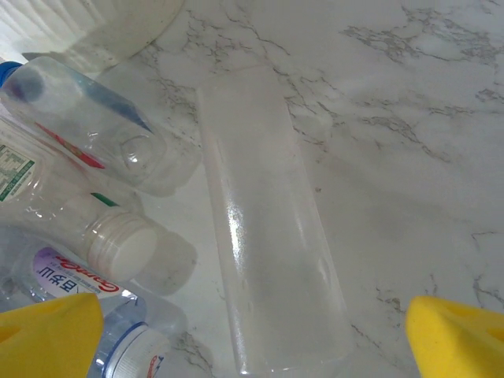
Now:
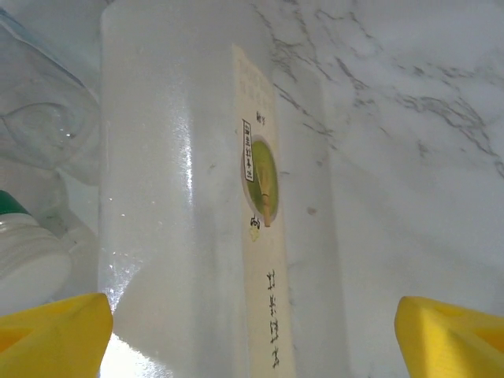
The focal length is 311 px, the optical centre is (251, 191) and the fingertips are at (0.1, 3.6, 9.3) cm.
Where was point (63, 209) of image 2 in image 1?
[142, 214]
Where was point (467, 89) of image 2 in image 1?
[396, 110]
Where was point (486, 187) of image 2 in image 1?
[420, 160]
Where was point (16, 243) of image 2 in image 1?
[122, 224]
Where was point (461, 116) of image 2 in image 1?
[397, 125]
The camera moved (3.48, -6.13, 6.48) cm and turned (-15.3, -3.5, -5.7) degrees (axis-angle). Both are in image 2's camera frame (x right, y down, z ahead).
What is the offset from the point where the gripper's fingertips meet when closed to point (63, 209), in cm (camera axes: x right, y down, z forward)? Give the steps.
Same point in image 1: (142, 214)
Lens distortion: small
Corrected for the turn = (142, 214) rotated by (15.3, 3.5, 5.7) degrees = (163, 120)
Parallax in x = 163 - 63 = 100 px
Pixels from centre = 163 - 251 = -88 px
Depth = (focal length * move right - pixels from centre * move ahead) / parallax = (311 * 3.48 - (-88) * 6.48) / 100 = (1082.28 - (-570.24)) / 100 = 1652.52 / 100 = 16.5 cm
Right of the camera = (x - centre x) * depth / focal length = (63 - 251) * 16.5 / 311 = -10.0 cm
Down from the camera = (y - centre y) * depth / focal length = (209 - 191) * 16.5 / 311 = 1.0 cm
From the fingertips = (right, down, depth) - fingertips = (-10.0, 1.0, 16.5) - (0.1, 3.6, 9.3) = (-10.1, -2.6, 7.2) cm
Would the fingertips close on that exact spot? no
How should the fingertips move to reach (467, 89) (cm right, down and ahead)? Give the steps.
Same point in image 1: (396, 110)
Lens distortion: small
Corrected for the turn = (396, 110) rotated by (15.3, 3.5, 5.7) degrees = (451, 27)
Parallax in y = 27 - 89 = -62 px
Pixels from centre = 27 - 191 = -164 px
Depth = (focal length * move down - pixels from centre * move ahead) / parallax = (311 * (-6.13) - (-164) * 6.48) / (-62) = (-1906.43 - (-1062.72)) / (-62) = -843.71 / (-62) = 13.6 cm
Right of the camera = (x - centre x) * depth / focal length = (467 - 251) * 13.6 / 311 = 9.4 cm
Down from the camera = (y - centre y) * depth / focal length = (89 - 191) * 13.6 / 311 = -4.5 cm
From the fingertips = (right, down, depth) - fingertips = (9.4, -4.5, 13.6) - (0.1, 3.6, 9.3) = (9.3, -8.1, 4.3) cm
Would the fingertips close on that exact spot? no
